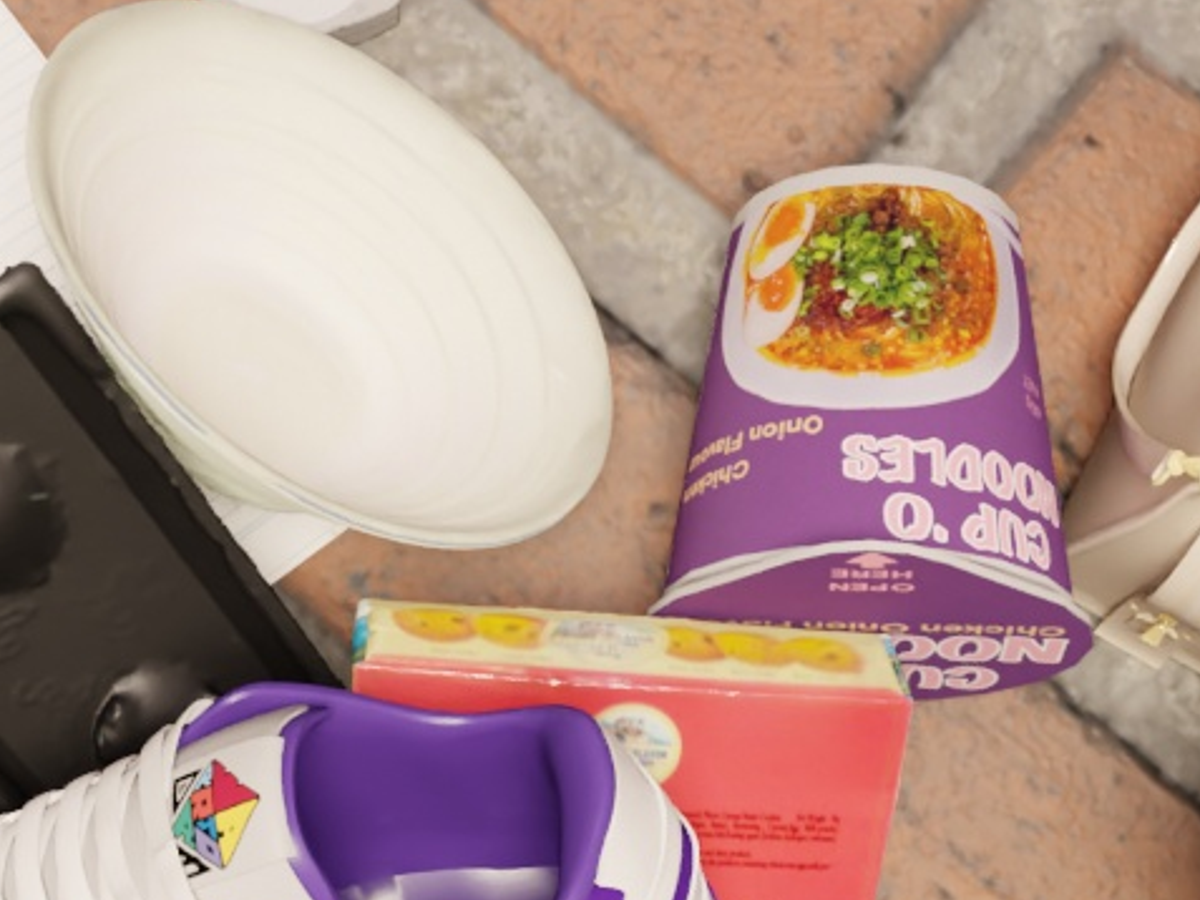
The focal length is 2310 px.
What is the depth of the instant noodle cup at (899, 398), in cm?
63.3
